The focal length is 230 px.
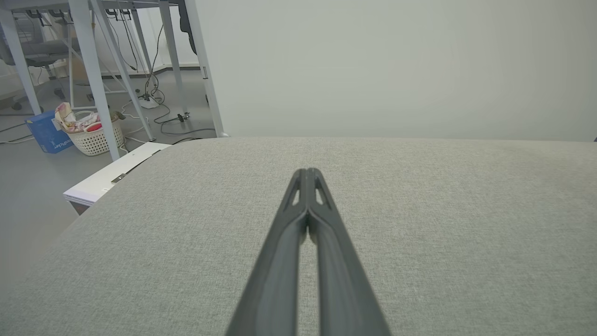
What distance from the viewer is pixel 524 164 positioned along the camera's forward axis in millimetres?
353

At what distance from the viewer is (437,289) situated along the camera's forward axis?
19.9 centimetres

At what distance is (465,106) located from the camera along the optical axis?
60.3 centimetres

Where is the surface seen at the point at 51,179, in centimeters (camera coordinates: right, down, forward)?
(-121.0, 9.4, 105.7)

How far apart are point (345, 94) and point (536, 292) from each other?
1.792 ft

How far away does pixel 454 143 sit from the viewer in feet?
1.422

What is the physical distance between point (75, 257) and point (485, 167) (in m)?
0.565

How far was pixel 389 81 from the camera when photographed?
1.966ft

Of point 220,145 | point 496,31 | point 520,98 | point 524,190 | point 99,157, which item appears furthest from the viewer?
point 99,157

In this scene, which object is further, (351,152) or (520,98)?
(520,98)

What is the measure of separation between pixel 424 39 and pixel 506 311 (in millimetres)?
564

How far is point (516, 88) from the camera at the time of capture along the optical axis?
1.842 ft

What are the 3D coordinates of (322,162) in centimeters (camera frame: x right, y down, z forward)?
(4.1, 0.3, 37.3)

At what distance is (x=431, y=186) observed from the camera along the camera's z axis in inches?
12.14

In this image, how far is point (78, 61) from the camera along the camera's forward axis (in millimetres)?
1891

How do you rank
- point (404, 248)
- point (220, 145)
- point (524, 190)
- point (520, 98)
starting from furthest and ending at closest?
point (520, 98) > point (220, 145) > point (524, 190) > point (404, 248)

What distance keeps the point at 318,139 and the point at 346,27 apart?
0.305 metres

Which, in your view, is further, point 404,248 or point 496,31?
point 496,31

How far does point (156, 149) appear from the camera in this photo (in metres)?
0.859

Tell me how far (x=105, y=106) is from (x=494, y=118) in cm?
136.9

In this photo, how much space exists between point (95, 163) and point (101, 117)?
377 mm

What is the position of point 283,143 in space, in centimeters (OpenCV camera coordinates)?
(-2.8, -3.3, 44.8)

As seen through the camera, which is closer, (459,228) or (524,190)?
(459,228)
